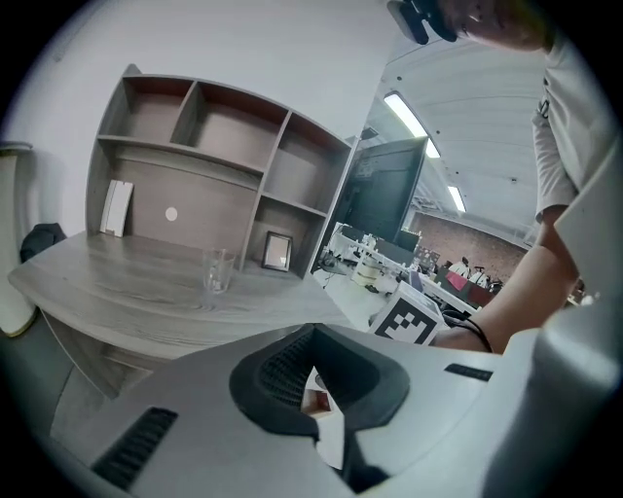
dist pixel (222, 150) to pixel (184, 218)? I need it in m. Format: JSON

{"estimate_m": 0.294}

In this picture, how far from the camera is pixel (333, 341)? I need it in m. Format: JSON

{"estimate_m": 0.079}

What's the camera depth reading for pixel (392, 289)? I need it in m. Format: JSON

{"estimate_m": 3.393}

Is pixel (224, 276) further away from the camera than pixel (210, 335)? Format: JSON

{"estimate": true}

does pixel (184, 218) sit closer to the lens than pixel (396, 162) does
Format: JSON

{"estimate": true}

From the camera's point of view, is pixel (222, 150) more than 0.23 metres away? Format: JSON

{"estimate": true}

